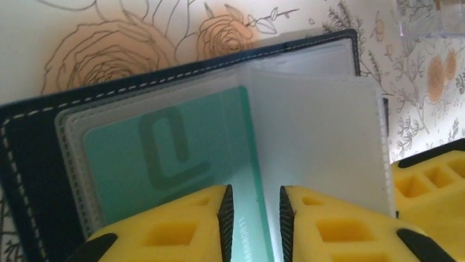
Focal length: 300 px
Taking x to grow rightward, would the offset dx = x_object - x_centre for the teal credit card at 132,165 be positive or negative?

negative

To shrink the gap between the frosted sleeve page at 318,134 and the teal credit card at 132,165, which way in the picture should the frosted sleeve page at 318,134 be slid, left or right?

left

